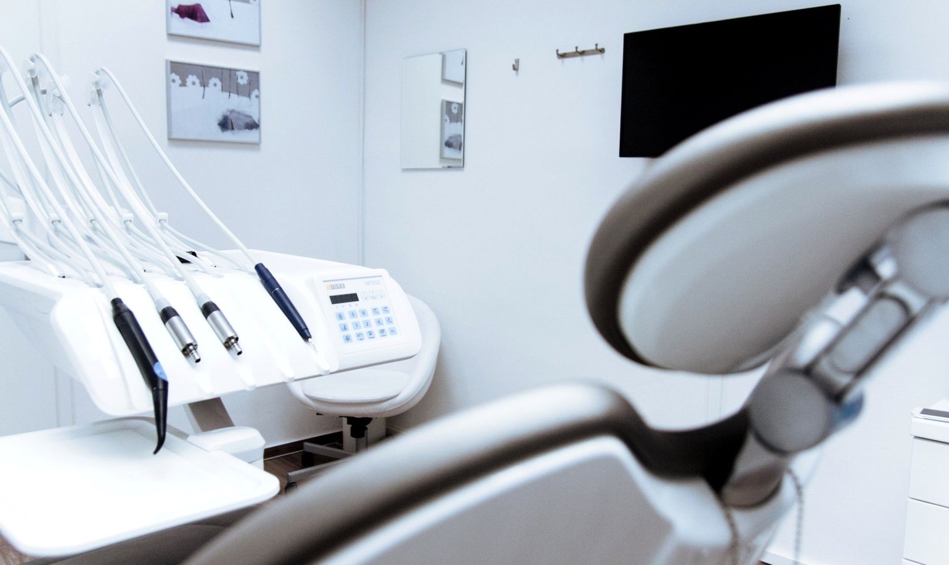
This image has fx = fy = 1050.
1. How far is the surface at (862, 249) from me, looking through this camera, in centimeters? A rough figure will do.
116 centimeters
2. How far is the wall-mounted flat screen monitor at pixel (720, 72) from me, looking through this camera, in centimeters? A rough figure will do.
274 centimeters
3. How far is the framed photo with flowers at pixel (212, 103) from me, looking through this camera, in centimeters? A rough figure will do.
341 centimeters
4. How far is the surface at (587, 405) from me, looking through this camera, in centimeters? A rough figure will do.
115 centimeters
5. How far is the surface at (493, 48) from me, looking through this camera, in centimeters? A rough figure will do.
338 centimeters
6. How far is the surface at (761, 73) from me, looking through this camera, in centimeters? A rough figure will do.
268 centimeters
